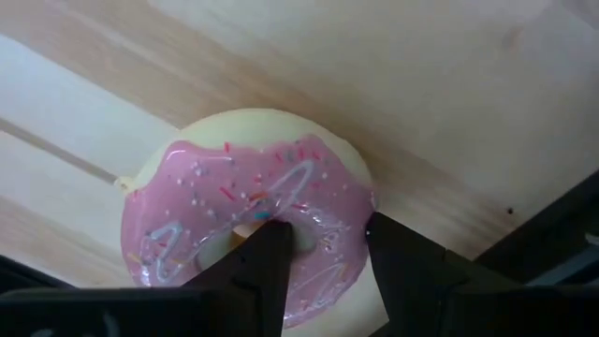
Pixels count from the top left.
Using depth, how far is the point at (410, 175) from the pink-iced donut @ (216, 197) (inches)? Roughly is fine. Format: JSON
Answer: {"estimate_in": 3}
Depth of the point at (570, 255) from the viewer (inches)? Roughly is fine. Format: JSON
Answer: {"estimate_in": 4}
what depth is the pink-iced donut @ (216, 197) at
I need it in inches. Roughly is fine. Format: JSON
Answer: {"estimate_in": 3}
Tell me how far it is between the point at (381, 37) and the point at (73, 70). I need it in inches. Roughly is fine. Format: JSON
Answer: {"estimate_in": 4}
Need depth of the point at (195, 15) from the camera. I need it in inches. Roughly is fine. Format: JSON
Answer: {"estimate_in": 4}
